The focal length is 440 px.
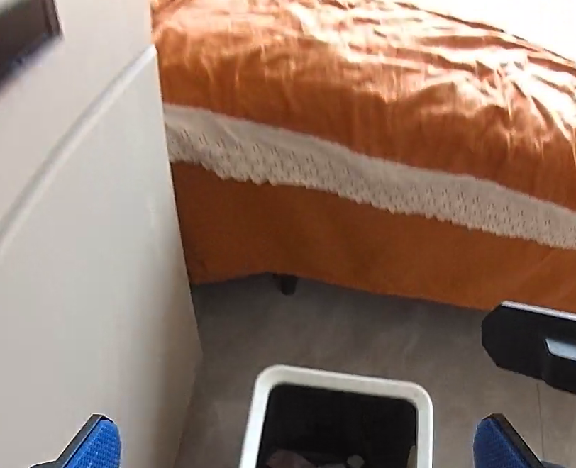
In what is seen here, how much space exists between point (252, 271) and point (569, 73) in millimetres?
736

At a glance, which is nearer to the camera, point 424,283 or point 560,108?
point 560,108

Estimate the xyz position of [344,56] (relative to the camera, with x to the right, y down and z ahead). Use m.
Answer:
(0.072, -0.237, 0.542)

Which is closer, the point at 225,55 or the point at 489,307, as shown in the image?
the point at 225,55

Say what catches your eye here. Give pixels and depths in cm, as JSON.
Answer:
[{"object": "white bin", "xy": [250, 466], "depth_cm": 40.2}]

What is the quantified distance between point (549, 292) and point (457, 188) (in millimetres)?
297

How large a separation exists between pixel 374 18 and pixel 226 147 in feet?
1.201

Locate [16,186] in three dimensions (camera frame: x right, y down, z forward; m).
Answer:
(-0.133, -0.028, 0.186)

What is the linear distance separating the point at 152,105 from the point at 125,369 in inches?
9.18

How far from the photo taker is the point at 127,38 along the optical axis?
27.4cm

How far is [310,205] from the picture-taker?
2.067 ft

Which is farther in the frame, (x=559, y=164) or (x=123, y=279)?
(x=559, y=164)

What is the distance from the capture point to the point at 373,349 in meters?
0.843

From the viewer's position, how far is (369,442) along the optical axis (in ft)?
1.984

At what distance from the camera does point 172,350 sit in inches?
20.34

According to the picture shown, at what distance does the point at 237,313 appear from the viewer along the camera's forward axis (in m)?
0.876

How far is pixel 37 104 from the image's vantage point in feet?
0.627

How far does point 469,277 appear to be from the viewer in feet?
2.267
